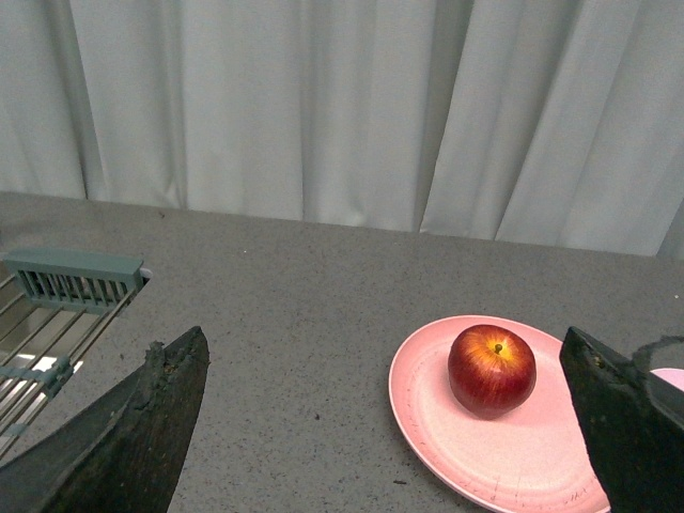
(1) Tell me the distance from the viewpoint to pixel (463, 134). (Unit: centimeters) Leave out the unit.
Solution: 62.1
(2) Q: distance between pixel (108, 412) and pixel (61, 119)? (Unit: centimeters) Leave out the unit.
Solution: 79.8
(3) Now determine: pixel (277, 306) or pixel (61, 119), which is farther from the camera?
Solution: pixel (61, 119)
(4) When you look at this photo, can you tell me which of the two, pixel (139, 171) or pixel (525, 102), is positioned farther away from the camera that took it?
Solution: pixel (139, 171)
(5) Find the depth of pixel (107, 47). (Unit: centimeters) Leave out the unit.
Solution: 61.0
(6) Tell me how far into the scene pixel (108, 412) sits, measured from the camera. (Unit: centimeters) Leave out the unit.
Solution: 7.0
